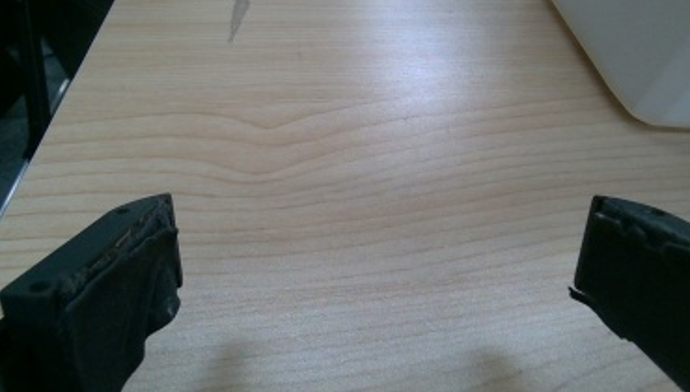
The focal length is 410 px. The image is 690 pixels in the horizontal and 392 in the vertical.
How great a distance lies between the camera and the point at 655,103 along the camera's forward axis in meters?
0.17

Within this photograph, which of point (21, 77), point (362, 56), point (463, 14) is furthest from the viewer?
point (21, 77)

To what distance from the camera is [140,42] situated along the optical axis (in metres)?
0.20

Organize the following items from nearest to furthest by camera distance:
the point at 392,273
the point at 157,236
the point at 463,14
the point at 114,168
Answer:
the point at 157,236 < the point at 392,273 < the point at 114,168 < the point at 463,14

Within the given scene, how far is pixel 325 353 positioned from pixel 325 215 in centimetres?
4.8

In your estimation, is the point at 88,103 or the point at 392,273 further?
the point at 88,103

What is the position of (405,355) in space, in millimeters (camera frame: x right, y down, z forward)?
(17, 45, 113)

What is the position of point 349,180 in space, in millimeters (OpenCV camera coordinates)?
(2, -6, 153)

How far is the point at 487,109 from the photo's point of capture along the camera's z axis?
181 millimetres

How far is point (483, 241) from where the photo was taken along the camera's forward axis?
0.14 metres

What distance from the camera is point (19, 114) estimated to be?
103.7 cm

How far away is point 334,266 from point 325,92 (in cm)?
8.9

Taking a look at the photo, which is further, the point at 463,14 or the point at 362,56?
the point at 463,14

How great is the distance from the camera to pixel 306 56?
20.2 cm

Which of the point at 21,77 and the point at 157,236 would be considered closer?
the point at 157,236

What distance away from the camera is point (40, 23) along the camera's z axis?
102.1 centimetres

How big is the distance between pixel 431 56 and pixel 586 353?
148 millimetres

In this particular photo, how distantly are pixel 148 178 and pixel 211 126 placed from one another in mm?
34

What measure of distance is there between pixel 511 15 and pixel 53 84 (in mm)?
1316

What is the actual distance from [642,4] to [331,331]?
0.18m

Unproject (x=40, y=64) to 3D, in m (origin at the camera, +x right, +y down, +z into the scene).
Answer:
(-0.789, -0.340, 1.027)

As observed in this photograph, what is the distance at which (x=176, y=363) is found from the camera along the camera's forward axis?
0.11 m

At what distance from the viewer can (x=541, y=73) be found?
199 mm
